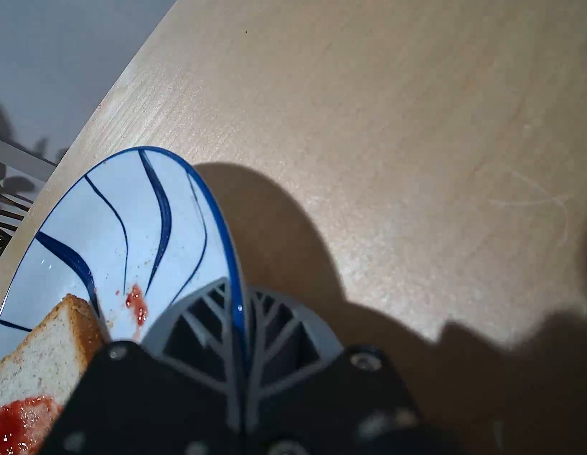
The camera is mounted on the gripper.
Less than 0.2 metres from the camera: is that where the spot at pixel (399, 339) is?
Yes
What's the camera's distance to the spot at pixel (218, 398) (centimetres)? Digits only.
6.5
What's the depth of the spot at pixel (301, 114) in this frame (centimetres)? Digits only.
14.6
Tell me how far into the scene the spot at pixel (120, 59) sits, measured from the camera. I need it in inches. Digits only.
53.6
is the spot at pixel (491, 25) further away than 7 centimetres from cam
Yes
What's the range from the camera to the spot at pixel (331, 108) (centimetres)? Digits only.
13.8
